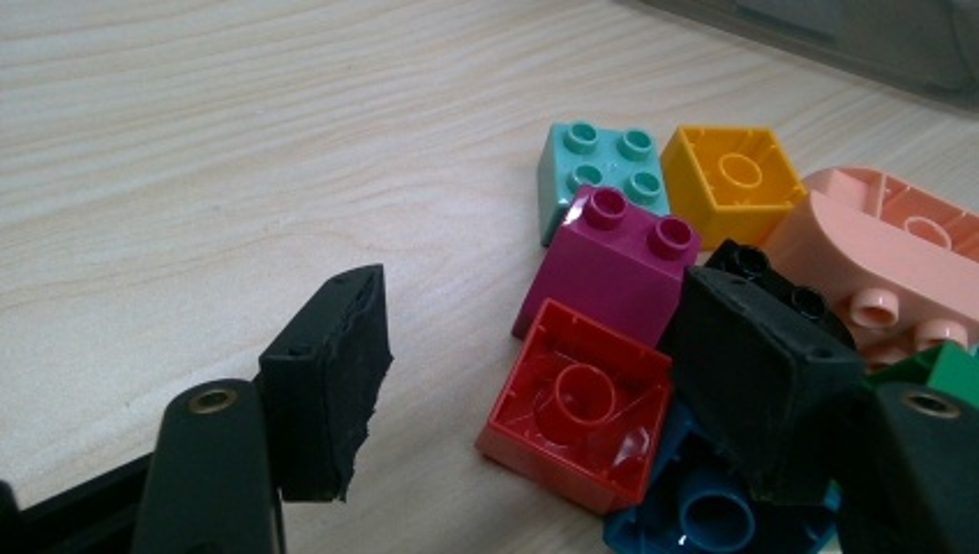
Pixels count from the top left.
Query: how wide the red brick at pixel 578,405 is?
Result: 3.1 cm.
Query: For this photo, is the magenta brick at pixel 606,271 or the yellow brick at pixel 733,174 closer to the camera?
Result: The magenta brick.
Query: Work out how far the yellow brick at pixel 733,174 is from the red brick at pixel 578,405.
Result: 8.9 cm.
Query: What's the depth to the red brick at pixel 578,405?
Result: 10.7 cm.
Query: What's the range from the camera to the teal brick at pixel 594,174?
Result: 13.5 cm.
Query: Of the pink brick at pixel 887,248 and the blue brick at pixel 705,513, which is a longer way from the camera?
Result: The pink brick.
